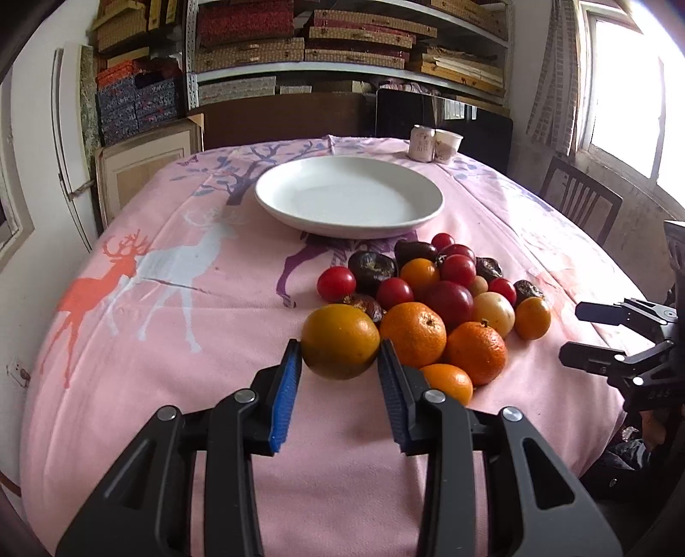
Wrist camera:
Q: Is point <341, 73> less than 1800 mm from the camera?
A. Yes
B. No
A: A
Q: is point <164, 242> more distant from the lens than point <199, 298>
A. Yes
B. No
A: A
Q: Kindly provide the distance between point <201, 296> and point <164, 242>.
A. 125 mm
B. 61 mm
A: A
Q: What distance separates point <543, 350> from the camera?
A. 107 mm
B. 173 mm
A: B
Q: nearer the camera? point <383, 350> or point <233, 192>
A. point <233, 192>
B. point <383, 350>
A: B
